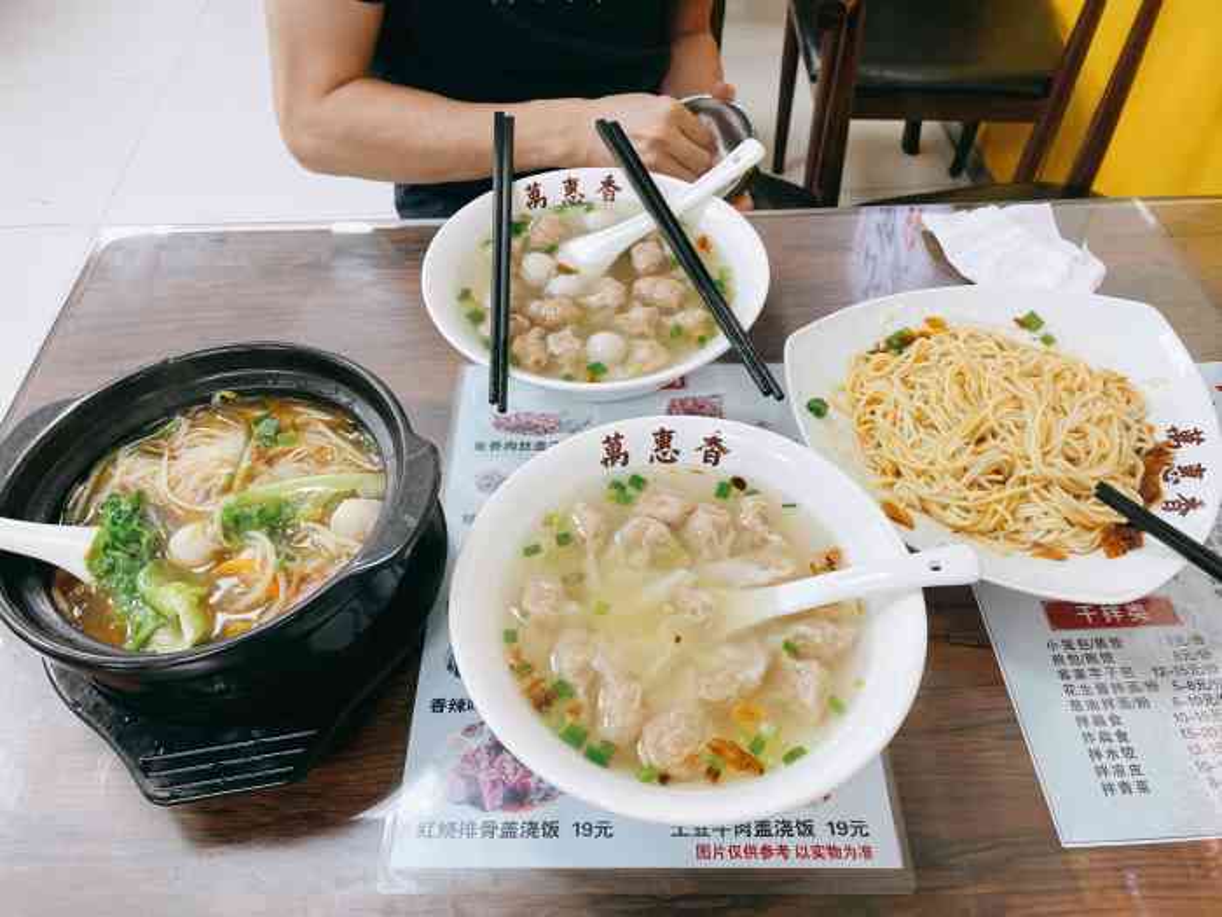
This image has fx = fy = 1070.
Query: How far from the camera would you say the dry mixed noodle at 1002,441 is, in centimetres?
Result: 62.8
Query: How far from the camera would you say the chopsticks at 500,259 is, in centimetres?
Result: 61.8
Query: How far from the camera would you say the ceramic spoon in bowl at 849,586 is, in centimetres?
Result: 48.1
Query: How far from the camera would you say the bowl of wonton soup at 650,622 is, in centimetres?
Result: 51.8
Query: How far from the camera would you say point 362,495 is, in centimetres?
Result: 51.2
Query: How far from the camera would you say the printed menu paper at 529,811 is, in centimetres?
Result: 48.3
